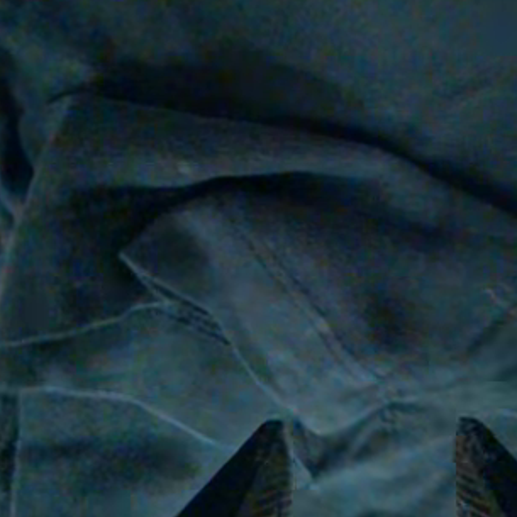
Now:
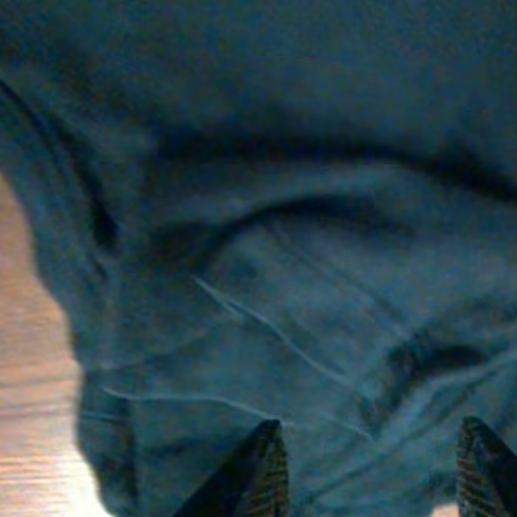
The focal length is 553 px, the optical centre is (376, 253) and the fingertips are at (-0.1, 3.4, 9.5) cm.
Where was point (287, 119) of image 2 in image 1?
[264, 78]
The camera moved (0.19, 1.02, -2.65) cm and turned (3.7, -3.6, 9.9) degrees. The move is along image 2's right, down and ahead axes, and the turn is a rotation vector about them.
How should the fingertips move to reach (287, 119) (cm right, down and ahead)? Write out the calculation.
In image 1: (264, 78)
Lens distortion: small
Corrected for the turn = (264, 78) rotated by (-3.7, 3.6, -9.9) degrees = (277, 136)
Disparity in y = 136 - 119 = 17 px
Pixels from centre = 136 - 253 = -117 px
Depth = (focal length * move down - pixels from centre * move ahead) / disparity = (553 * 1.02 - (-117) * (-2.65)) / 17 = (564.06 - 310.05) / 17 = 254.01 / 17 = 14.9 cm
Right of the camera = (x - centre x) * depth / focal length = (287 - 376) * 14.9 / 553 = -2.4 cm
Down from the camera = (y - centre y) * depth / focal length = (119 - 253) * 14.9 / 553 = -3.6 cm
Offset = (right, down, depth) - fingertips = (-2.4, -3.6, 14.9) - (-0.1, 3.4, 9.5) = (-2.3, -7.0, 5.4) cm
Between the fingers? no
